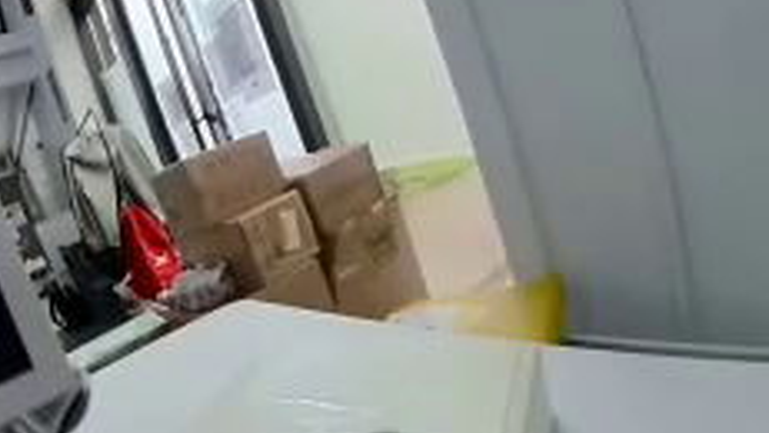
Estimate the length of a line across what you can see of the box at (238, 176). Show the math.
Actual span ≈ 30.7 cm
Edge pixels: (165, 206), (279, 160)
Span in the image = √((279 - 165)² + (206 - 160)²) = 123 px
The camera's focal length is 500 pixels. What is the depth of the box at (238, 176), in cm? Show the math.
Depth = focal length · actual span / span in the image = 500 · 30.7 / 123 = 124.8 cm
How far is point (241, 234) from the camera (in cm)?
111.1
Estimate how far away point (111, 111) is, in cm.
369.6
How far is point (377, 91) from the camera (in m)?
1.654
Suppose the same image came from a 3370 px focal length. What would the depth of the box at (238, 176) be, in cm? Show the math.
Depth = focal length · actual span / span in the image = 3370 · 30.7 / 123 = 841.1 cm
